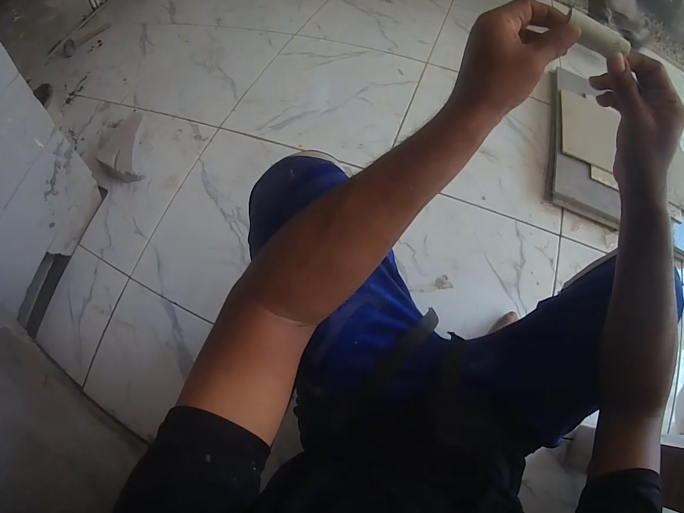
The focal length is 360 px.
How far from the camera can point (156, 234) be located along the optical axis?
2.769ft

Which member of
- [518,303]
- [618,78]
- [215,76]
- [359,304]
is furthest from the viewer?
[215,76]

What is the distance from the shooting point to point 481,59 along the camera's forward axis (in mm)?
227

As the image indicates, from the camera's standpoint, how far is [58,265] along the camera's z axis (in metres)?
0.785

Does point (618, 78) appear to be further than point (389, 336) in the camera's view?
No

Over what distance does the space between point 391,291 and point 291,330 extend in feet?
0.519

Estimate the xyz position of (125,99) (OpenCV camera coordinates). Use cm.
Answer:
(-80.8, -55.3, 105.3)

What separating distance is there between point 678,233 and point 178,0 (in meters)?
2.338

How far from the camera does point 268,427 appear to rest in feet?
0.827

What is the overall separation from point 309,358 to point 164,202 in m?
0.696

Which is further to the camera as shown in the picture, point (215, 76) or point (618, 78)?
point (215, 76)

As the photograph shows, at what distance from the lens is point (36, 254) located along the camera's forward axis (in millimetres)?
693

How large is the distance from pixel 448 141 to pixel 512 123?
34.46 inches

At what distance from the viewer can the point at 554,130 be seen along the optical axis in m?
0.906

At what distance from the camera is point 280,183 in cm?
35.0

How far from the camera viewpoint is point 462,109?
0.784 feet

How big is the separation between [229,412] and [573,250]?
876mm

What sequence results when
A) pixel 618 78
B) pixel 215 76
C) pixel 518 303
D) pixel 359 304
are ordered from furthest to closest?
pixel 215 76
pixel 518 303
pixel 359 304
pixel 618 78

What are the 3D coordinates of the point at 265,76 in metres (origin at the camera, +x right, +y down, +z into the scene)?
(-0.255, -0.575, 1.039)

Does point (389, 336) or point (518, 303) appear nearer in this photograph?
point (389, 336)

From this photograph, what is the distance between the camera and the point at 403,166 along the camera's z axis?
258 millimetres

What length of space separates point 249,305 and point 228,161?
0.735 m

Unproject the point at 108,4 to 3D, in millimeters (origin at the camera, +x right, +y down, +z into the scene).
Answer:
(-1472, -1477, 1435)
